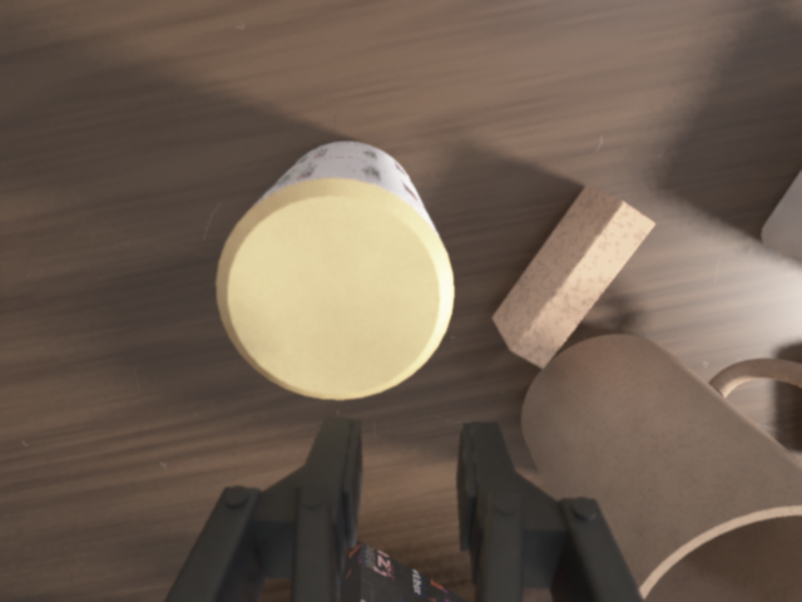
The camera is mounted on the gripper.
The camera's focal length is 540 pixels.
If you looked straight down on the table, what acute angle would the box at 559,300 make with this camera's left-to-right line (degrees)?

58

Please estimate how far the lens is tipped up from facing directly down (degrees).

21

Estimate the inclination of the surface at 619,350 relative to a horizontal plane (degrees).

90

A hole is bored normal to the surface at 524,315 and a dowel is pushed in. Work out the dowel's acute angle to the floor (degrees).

0

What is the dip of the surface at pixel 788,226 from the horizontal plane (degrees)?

90

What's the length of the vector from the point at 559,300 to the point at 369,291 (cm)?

12

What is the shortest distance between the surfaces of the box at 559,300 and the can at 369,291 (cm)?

6

